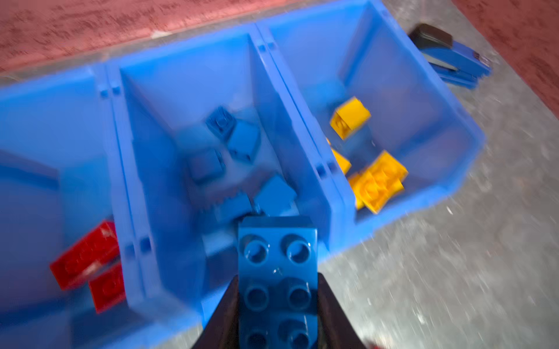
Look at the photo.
Query: Give me the depth of pixel (226, 182).
Options: 15.0 centimeters | 8.4 centimeters | 26.8 centimeters
Result: 26.8 centimeters
Query: Guess how far pixel (95, 235) is from the lens.
Options: 21.9 centimeters | 54.5 centimeters | 34.5 centimeters
Result: 21.9 centimeters
Query: Quick one: depth of pixel (496, 73)?
Options: 69.7 centimeters | 35.7 centimeters
Result: 35.7 centimeters
Query: Depth reading at pixel (261, 82)?
Options: 22.1 centimeters | 38.9 centimeters | 12.6 centimeters | 68.5 centimeters
Result: 22.1 centimeters
Query: From the camera's point of view, is pixel (175, 55) more than 35 centimeters away?
Options: Yes | No
Result: No
Query: How far off is pixel (226, 182) from pixel (238, 334)?
Options: 20.1 centimeters | 11.7 centimeters
Result: 20.1 centimeters
Query: If I'm looking through this camera, how far away is pixel (238, 334)?
Options: 3.1 centimeters | 8.1 centimeters | 5.0 centimeters
Result: 8.1 centimeters
Query: Camera distance of pixel (68, 318)?
Options: 40.4 centimeters | 21.1 centimeters
Result: 21.1 centimeters
